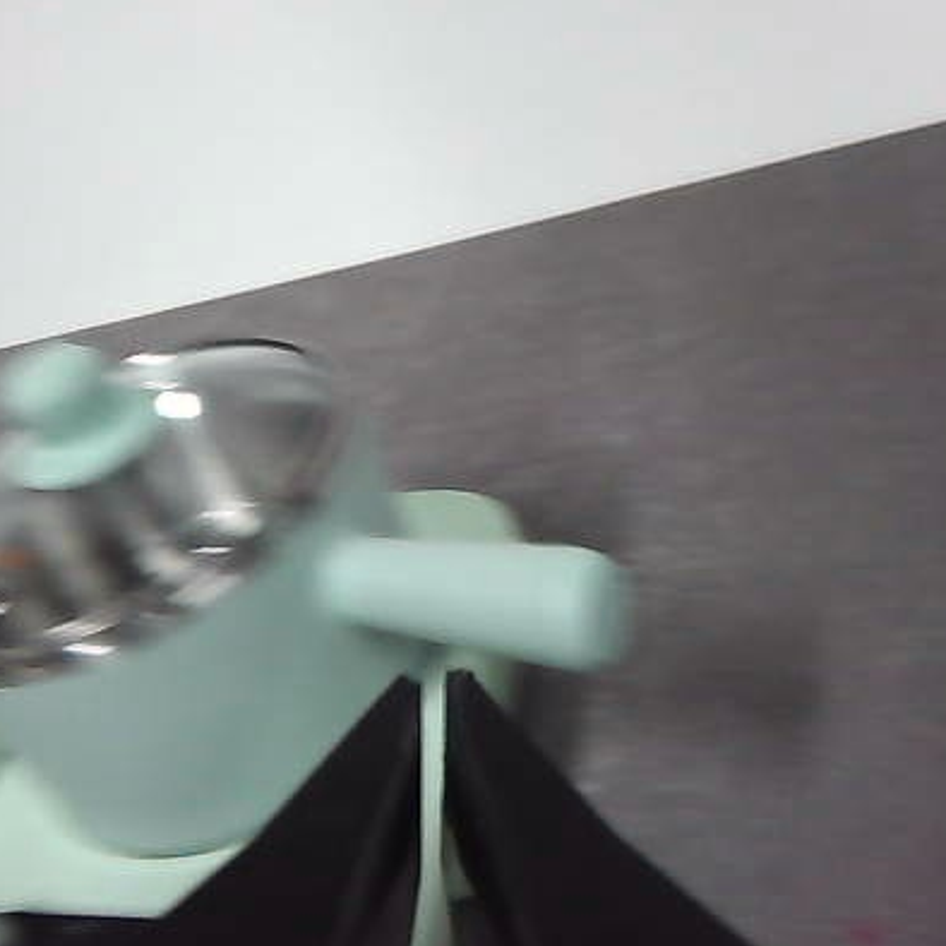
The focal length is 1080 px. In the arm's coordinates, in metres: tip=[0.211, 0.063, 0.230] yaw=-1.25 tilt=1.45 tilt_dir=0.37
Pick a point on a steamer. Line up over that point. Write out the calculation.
Steamer: at (147, 601)
Where the gripper would land: below the picture
Error right in the picture ≈ -0.102 m
Error up in the picture ≈ 0.138 m
Picture right, in the arm's axes = (cos(yaw), sin(yaw)) = (cos(-1.25), sin(-1.25)) = (0.315, -0.949)
Picture up, in the arm's axes = (-sin(yaw), cos(yaw)) = (0.949, 0.315)
Move = error right * picture right + error up * picture up = -0.102 * (0.315, -0.949) + 0.138 * (0.949, 0.315) = (0.099, 0.140) m
Target = tip + move = (0.211, 0.063) + (0.099, 0.140) = (0.310, 0.203) m
Distance to move = sqrt(0.099^2 + 0.140^2) = 0.171 m
Already lined up (within 0.02 m)? 0.171 >= 0.02, so no
